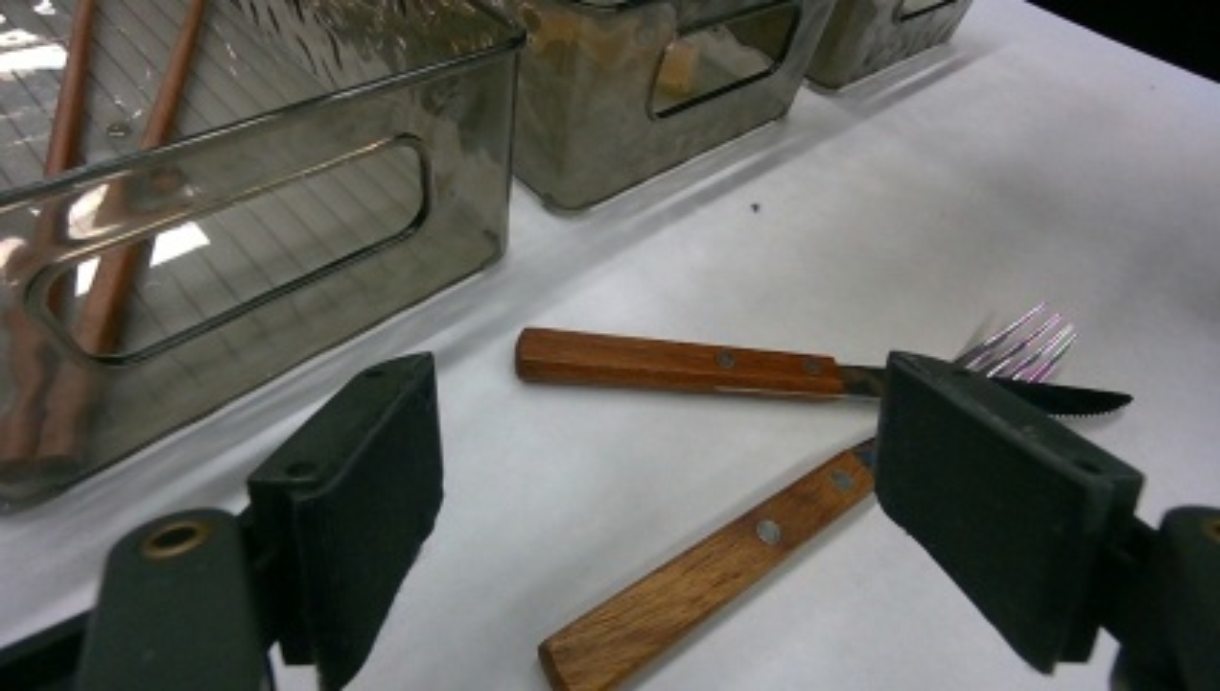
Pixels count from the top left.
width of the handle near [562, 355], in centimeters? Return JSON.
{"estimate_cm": 1.4}
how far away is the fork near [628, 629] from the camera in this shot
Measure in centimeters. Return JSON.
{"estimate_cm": 13.7}
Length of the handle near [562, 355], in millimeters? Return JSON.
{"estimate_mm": 97}
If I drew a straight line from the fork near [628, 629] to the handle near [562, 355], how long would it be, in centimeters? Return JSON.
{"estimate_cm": 7.6}
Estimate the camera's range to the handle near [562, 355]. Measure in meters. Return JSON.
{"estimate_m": 0.181}
